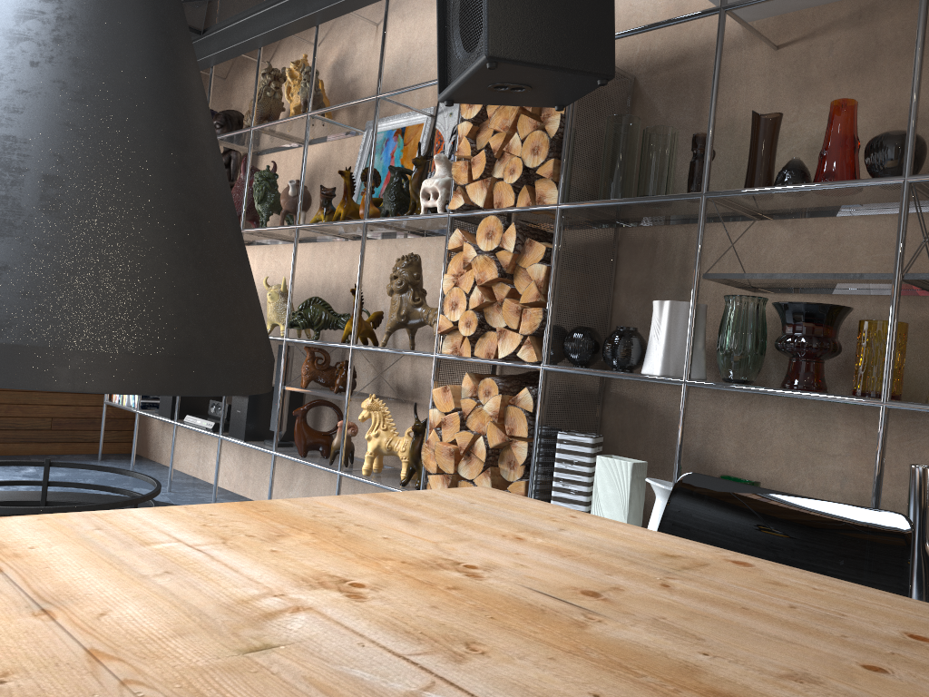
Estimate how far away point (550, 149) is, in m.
2.93
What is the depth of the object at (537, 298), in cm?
298.5
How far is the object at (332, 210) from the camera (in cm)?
408.0
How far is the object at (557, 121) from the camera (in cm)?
300.1
